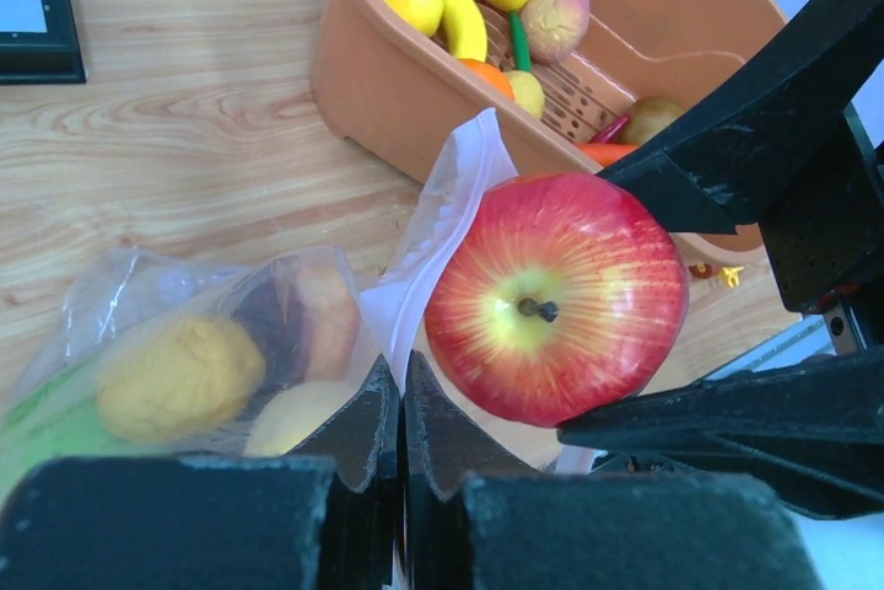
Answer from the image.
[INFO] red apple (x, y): (x=555, y=299)
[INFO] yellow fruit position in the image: (x=178, y=375)
